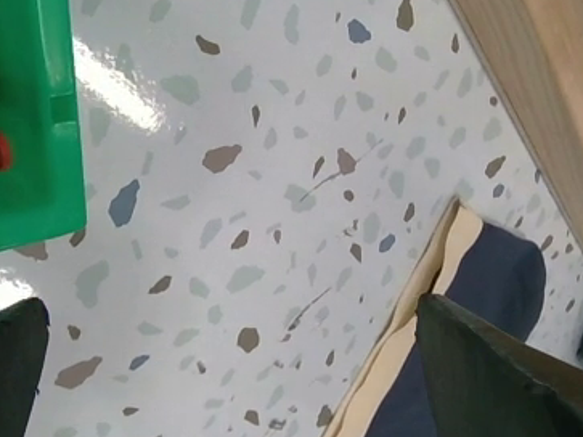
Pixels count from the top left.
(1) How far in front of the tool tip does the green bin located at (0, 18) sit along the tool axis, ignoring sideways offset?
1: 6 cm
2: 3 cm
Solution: 1
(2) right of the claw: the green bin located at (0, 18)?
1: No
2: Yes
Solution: 1
